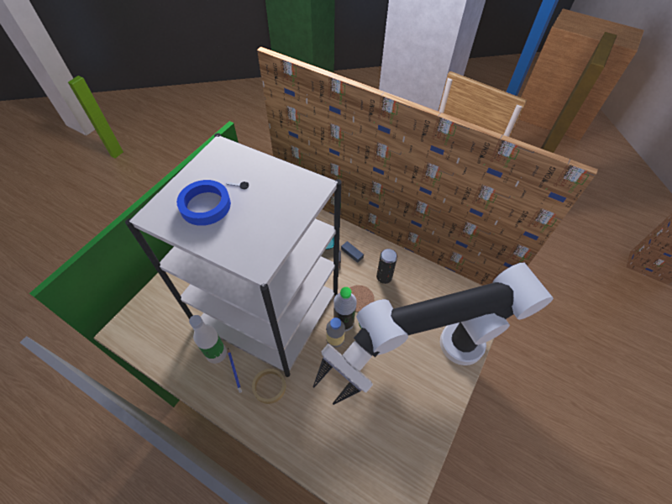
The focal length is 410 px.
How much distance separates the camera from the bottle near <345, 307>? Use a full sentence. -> From the viewpoint of this photo, the bottle near <345, 307> is 113.7 centimetres away.
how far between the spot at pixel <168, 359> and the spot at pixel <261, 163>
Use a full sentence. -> The direct distance between the spot at pixel <168, 359> and the spot at pixel <261, 163> works out to 66.2 centimetres.
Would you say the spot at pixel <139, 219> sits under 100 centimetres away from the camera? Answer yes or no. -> Yes
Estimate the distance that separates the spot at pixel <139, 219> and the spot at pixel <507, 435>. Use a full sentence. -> Measured point to point, the spot at pixel <139, 219> and the spot at pixel <507, 435> are 189.4 centimetres apart.
